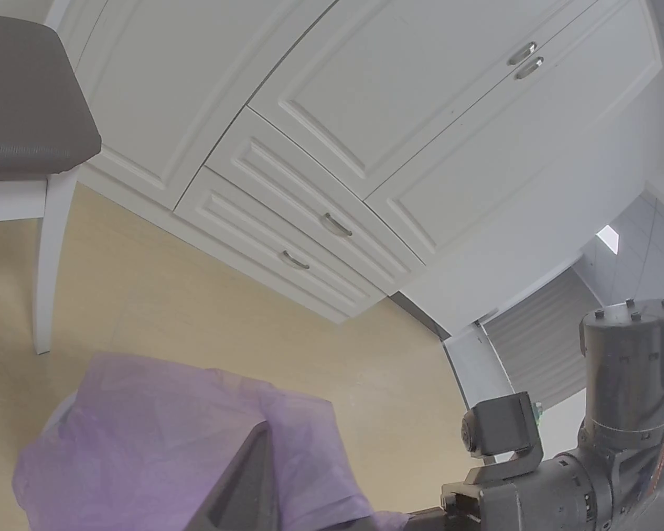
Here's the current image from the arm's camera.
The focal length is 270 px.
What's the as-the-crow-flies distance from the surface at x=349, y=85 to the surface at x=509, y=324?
Roughly 6794 millimeters.
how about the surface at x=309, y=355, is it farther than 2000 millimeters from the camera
No.
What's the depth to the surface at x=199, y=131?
That's 560 millimeters.
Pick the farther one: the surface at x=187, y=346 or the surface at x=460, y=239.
the surface at x=460, y=239
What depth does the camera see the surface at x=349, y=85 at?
Depth: 564 millimeters.
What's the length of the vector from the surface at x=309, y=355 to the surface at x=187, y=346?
My estimate is 443 millimeters.
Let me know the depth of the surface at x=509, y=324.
It's roughly 5746 millimeters from the lens.
